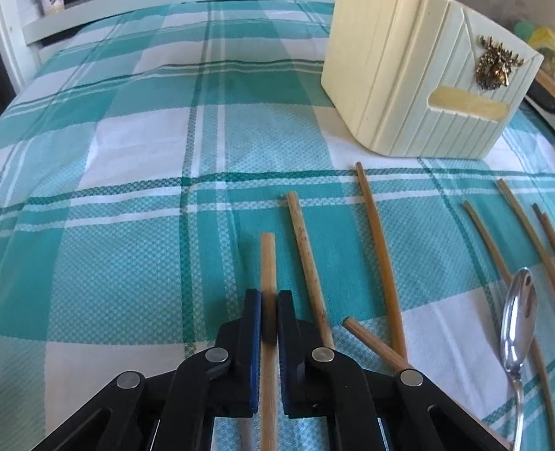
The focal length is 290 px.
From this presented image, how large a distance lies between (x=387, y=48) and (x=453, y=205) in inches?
4.56

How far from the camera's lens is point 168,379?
0.070 m

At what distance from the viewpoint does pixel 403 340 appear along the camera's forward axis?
12.0 centimetres

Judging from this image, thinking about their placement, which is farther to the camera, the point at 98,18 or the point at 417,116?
the point at 98,18

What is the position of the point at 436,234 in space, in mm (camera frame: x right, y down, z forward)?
(100, 5, 161)

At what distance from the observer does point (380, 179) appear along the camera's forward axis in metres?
0.182

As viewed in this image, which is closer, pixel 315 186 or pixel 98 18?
pixel 315 186

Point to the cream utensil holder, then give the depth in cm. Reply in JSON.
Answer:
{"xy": [417, 72], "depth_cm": 14.0}

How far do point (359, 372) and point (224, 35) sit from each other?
1.270ft

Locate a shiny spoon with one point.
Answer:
(516, 326)

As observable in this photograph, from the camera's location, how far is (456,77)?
0.140 m

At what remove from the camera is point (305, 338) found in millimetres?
88

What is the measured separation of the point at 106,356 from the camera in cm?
10.5

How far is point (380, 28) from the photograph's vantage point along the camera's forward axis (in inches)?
5.55

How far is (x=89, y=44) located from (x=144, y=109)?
28.7 centimetres

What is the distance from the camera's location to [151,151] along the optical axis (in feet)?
0.582

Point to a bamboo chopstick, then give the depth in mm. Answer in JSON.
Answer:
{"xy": [267, 262], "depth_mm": 134}

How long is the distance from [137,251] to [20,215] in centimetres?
10.5

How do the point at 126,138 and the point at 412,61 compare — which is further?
the point at 126,138

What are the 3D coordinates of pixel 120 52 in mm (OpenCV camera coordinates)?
(-202, -228, 283)
